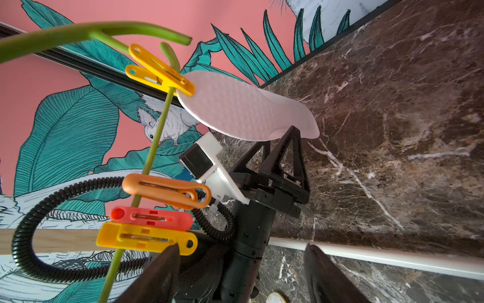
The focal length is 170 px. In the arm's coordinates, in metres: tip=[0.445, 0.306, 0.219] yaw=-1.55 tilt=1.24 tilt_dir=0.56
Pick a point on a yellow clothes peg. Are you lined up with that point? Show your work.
Yellow clothes peg: pixel (121, 236)
Going straight down, the gripper lands at: (379, 253)
Error right in the picture ≈ -0.045 m
Error up in the picture ≈ 0.008 m
Picture right, in the arm's axes = (cos(yaw), sin(yaw)) = (cos(-1.55), sin(-1.55)) = (0.021, -1.000)
Picture up, in the arm's axes = (-sin(yaw), cos(yaw)) = (1.000, 0.021)
Move = error right × picture right + error up × picture up = -0.045 × (0.021, -1.000) + 0.008 × (1.000, 0.021) = (0.007, 0.045) m
Goal = tip + move = (0.445, 0.306) + (0.007, 0.045) = (0.452, 0.351) m
Length of the move = √(0.007² + 0.045²) = 0.046 m
Lined up (within 0.02 m)? 0.046 ≥ 0.02, so no
